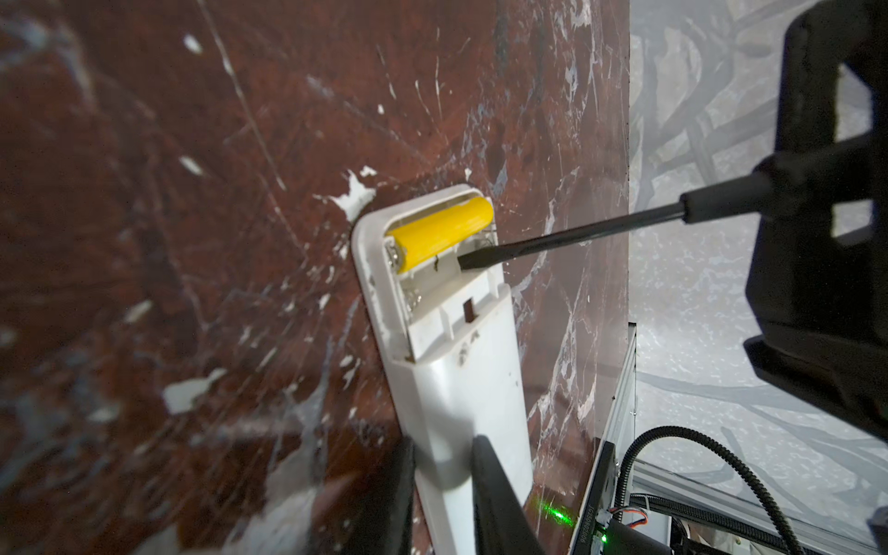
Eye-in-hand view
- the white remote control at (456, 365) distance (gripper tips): 2.7 cm
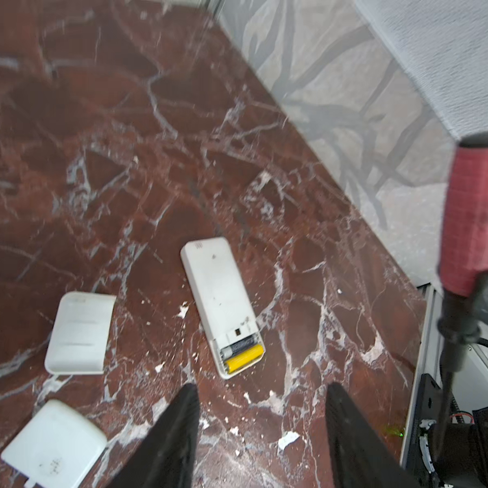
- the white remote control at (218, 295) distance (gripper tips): 18.5 cm
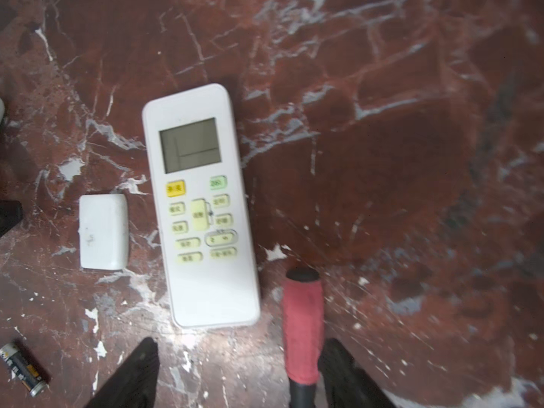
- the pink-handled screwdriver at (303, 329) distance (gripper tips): 5.8 cm
